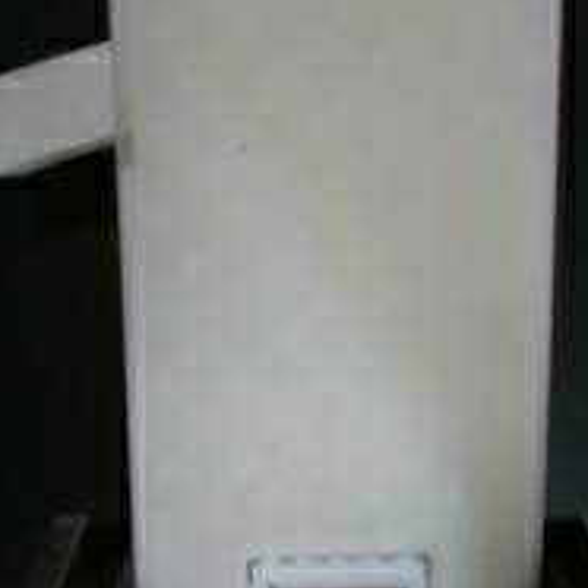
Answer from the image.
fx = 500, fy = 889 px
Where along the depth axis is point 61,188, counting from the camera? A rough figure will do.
Estimated at 0.23 m.
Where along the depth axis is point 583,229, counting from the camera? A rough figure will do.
Estimated at 0.24 m.
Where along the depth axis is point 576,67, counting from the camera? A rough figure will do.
Estimated at 0.23 m.
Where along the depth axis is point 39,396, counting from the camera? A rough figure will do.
Estimated at 0.24 m.
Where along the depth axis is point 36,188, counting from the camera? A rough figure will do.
Estimated at 0.23 m.
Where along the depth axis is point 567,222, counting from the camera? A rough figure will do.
Estimated at 0.24 m.
